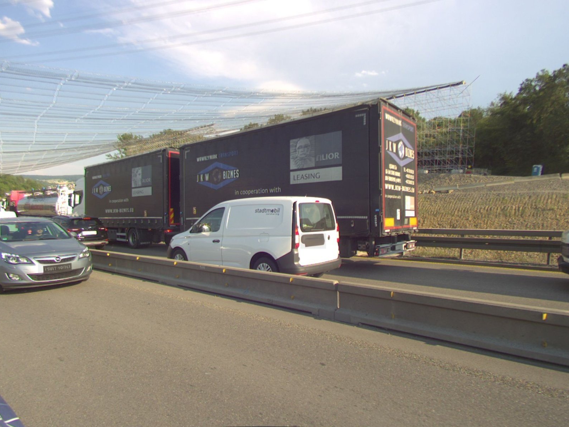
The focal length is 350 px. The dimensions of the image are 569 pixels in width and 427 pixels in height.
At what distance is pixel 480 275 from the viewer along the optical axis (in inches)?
320

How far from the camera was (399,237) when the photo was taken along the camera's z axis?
29.5ft

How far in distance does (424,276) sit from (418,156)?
3.69 meters

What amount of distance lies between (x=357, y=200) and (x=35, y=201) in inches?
1041

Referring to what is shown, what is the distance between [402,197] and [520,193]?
6035cm

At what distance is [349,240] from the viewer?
7.01 metres

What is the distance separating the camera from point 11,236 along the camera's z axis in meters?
8.88

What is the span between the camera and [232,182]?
1118 cm

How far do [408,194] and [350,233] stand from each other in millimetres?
3286

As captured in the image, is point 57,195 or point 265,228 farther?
point 57,195

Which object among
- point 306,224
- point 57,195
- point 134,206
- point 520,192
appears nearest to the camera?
point 306,224

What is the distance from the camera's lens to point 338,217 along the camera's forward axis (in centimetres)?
731

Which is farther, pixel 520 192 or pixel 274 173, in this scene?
pixel 520 192

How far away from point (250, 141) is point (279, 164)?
4.56 ft

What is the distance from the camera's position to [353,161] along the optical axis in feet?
28.3

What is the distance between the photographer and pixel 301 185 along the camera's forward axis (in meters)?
9.54

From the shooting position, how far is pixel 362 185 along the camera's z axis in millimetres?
8518

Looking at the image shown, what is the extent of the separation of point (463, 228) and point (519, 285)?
3489 millimetres

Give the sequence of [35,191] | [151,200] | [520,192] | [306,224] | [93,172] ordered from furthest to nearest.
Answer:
[520,192] → [35,191] → [93,172] → [151,200] → [306,224]

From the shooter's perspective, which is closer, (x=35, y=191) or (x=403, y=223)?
(x=403, y=223)

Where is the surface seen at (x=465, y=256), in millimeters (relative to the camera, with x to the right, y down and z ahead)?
(5255, 1201, 10656)

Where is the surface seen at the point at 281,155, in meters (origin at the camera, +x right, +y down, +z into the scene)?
(-0.09, -1.60, 10.06)

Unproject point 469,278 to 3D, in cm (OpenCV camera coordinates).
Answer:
(389, 133, 772)
